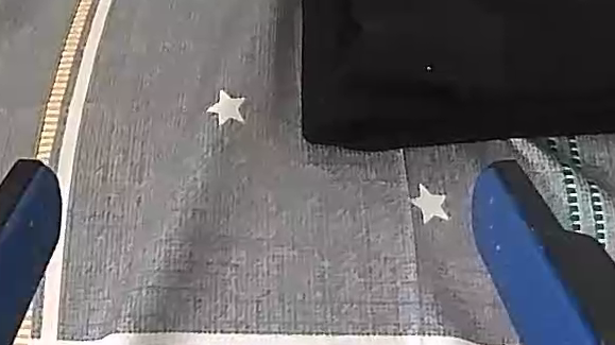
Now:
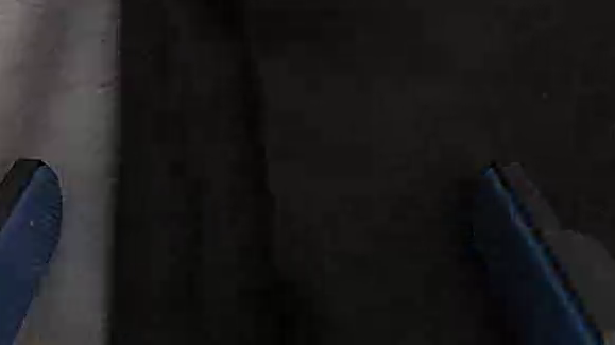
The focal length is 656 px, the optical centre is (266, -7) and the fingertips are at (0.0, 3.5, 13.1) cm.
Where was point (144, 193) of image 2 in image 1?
[308, 34]
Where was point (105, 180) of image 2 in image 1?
[299, 41]
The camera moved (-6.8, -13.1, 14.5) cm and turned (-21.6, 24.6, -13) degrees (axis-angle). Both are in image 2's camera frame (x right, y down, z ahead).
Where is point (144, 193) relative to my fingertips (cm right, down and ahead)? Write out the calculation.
Match in image 1: (308, 34)
Lens distortion: small
With the camera's turn undone = (308, 34) rotated by (21.6, -24.6, 13) degrees = (28, -255)
Disparity in y = -255 - 193 = -448 px
Pixels from centre = -255 - (-7) = -248 px
Depth = (focal length × move down - pixels from centre × move ahead) / disparity = (656 × (-13.1) - (-248) × 14.5) / (-448) = (-8593.6 - (-3596)) / (-448) = -4997.6 / (-448) = 11.2 cm
Right of the camera ≈ -2.1 cm
Down from the camera ≈ 3.6 cm
From the fingertips = (right, down, depth) - fingertips = (-2.1, 3.6, 11.2) - (0.0, 3.5, 13.1) = (-2.1, 0.1, -1.9) cm
Between the fingers? maybe
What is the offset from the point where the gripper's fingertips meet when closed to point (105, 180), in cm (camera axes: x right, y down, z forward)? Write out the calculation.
Match in image 1: (299, 41)
Lens distortion: noticeable, but triangulation still works here
With the camera's turn undone = (299, 41) rotated by (21.6, -24.6, 13) degrees = (16, -250)
Disparity in y = -250 - 180 = -430 px
Pixels from centre = -250 - (-7) = -243 px
Depth = (focal length × move down - pixels from centre × move ahead) / disparity = (656 × (-13.1) - (-243) × 14.5) / (-430) = (-8593.6 - (-3523.5)) / (-430) = -5070.1 / (-430) = 11.8 cm
Right of the camera ≈ -3.0 cm
Down from the camera ≈ 3.6 cm
From the fingertips = (right, down, depth) - fingertips = (-3.0, 3.6, 11.8) - (0.0, 3.5, 13.1) = (-3.0, 0.1, -1.3) cm
Between the fingers? maybe
